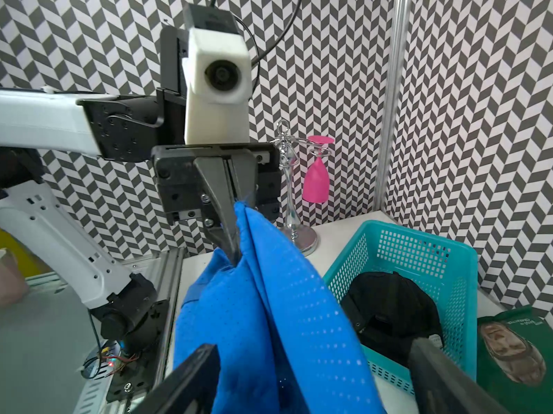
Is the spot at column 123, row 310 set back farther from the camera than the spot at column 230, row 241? Yes.
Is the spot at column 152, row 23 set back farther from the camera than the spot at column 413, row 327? Yes.
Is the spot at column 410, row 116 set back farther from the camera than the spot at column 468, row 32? Yes.
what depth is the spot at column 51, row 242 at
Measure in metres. 0.370 metres.
